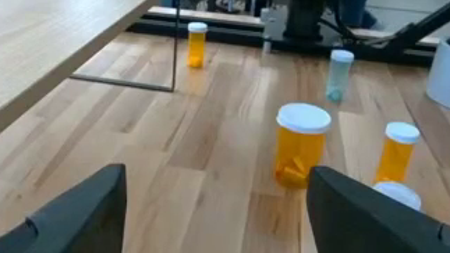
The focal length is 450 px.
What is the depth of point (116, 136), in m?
0.473
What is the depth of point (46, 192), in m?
0.383
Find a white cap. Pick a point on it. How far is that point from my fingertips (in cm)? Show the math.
Where the fingertips would meet: at (226, 188), depth ≈ 11.0 cm
White cap: at (303, 118), depth ≈ 38.9 cm
Forward = object depth - fingertip depth = 38.9 - 11.0 = 27.9 cm
Right of the fingertips ≈ 9.2 cm
Down from the fingertips ≈ -1.1 cm
Straight-line distance = √(forward² + right² + down²) = √(27.9² + 9.2² + (-1.1)²) = 29.4 cm
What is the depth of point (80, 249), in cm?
7.1
